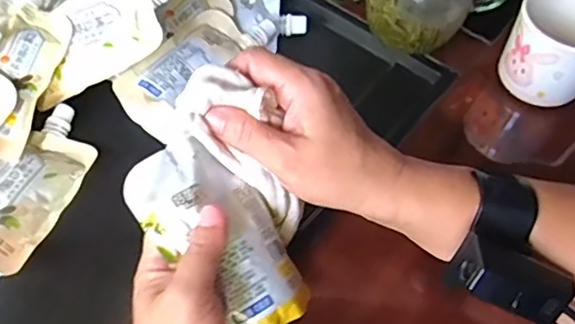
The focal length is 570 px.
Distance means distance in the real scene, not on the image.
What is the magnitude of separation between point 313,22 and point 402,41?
10.0 centimetres

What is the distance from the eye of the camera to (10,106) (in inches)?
16.87

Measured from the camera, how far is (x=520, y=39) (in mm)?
463

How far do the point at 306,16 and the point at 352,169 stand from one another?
0.816 ft

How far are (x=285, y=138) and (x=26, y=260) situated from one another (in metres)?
0.205

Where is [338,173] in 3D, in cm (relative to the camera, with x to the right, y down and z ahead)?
(2.9, 0.7, 33.6)

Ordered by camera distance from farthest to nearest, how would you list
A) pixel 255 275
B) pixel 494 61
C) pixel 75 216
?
pixel 494 61
pixel 75 216
pixel 255 275

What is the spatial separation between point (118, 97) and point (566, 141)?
0.387 meters

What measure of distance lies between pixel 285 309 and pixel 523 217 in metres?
0.152

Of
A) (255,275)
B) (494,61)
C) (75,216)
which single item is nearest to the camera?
(255,275)

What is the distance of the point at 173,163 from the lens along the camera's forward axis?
340 mm

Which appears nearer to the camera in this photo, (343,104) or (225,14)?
(343,104)

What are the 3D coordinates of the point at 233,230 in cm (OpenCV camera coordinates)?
(-3.2, 4.1, 34.0)

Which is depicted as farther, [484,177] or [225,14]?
[225,14]

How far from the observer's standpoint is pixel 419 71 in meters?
0.525

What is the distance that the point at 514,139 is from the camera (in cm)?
52.3

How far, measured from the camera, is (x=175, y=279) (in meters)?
0.296

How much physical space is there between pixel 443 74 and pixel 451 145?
2.64 inches

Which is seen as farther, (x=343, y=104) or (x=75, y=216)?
(x=75, y=216)

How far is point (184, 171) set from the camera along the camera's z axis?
0.339m

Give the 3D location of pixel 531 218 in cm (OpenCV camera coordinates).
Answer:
(14.5, 3.4, 35.0)

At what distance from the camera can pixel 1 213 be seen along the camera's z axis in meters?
0.390

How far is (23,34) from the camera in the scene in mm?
452
